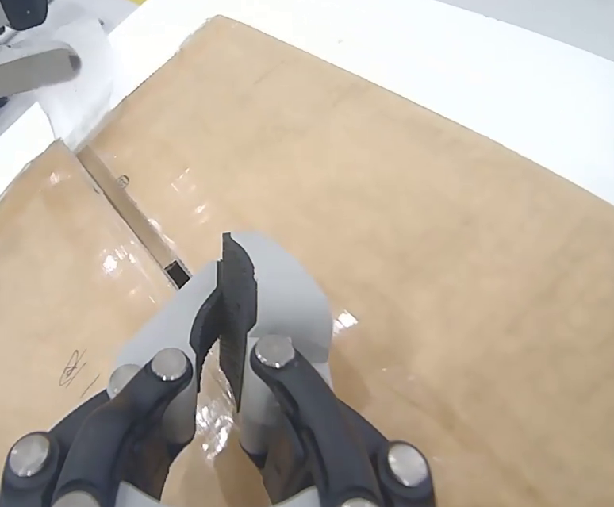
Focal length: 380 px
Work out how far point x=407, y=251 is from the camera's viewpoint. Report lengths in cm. 13.8 cm
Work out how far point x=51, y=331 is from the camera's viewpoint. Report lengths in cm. 15.2 cm
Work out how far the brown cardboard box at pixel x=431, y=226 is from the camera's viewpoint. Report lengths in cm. 14.1 cm
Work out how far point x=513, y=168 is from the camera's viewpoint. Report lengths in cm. 14.6 cm
